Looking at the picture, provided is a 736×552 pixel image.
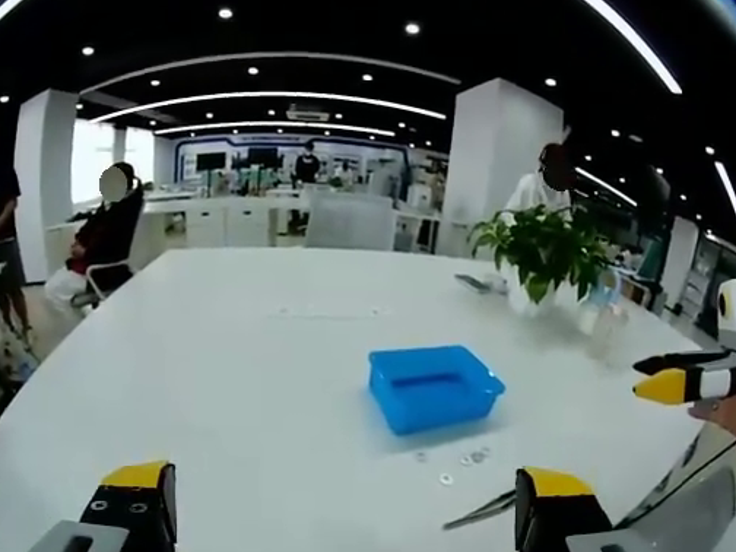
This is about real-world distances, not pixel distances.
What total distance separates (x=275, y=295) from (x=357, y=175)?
5053 mm

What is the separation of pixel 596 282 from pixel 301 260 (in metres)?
0.914

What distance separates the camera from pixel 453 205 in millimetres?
3667

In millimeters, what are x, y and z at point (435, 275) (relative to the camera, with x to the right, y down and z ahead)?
(229, -5, 1023)

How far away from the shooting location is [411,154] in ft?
18.114

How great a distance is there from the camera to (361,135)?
5400 mm

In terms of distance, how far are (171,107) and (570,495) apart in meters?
6.324

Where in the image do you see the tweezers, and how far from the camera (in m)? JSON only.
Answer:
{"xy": [485, 507], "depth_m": 0.243}

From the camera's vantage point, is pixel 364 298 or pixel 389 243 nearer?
pixel 364 298

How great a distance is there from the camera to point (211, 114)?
15.909 ft

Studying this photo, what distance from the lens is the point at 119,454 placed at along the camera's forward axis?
0.223 metres

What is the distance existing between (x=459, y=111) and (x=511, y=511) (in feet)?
13.553

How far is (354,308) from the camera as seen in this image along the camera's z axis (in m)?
0.691

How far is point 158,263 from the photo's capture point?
860 millimetres

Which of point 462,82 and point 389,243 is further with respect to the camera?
point 462,82

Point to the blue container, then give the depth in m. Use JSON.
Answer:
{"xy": [434, 386], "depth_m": 0.445}

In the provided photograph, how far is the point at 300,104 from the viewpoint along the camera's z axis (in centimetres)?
498.9

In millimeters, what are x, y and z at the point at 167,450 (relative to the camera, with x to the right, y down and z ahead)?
(-230, 192, 255)

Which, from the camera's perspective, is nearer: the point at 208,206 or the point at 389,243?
the point at 389,243

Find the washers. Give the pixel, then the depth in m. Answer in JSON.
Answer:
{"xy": [446, 479], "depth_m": 0.281}
